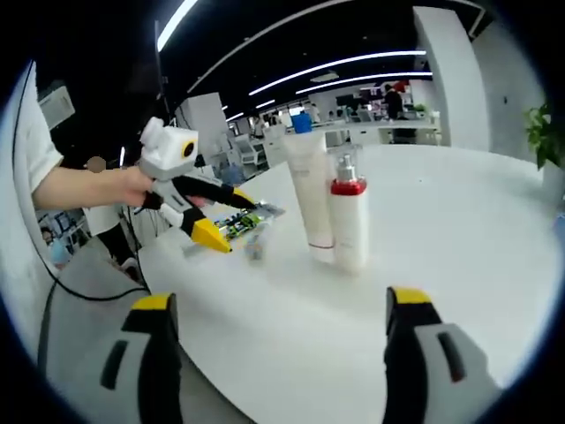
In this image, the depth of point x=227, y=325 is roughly 20.3 cm.
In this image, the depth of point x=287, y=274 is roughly 27.0 cm.
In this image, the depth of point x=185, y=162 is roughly 22.6 cm.
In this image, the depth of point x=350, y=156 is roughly 17.5 cm.
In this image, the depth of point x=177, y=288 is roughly 28.8 cm.
